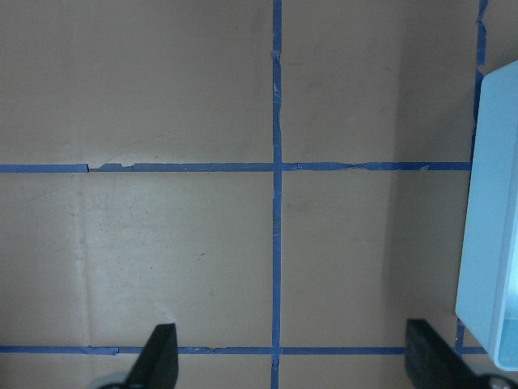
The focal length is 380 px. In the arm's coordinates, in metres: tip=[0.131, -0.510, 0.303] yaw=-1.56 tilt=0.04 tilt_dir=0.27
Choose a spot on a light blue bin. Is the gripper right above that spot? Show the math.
Light blue bin: at (488, 281)
Going straight down, the gripper lands at: (273, 223)
Gap right in the picture ≈ 0.225 m
Gap up in the picture ≈ -0.055 m
Picture right, in the arm's axes = (cos(yaw), sin(yaw)) = (cos(-1.56), sin(-1.56)) = (0.011, -1.000)
Picture up, in the arm's axes = (-sin(yaw), cos(yaw)) = (1.000, 0.011)
Move = gap right * picture right + gap up * picture up = 0.225 * (0.011, -1.000) + (-0.055) * (1.000, 0.011) = (-0.053, -0.226) m
Target = tip + move = (0.131, -0.510) + (-0.053, -0.226) = (0.078, -0.736) m
Distance to move = sqrt((-0.053)^2 + (-0.226)^2) = 0.232 m
Lined up (within 0.02 m)? 0.232 >= 0.02, so no
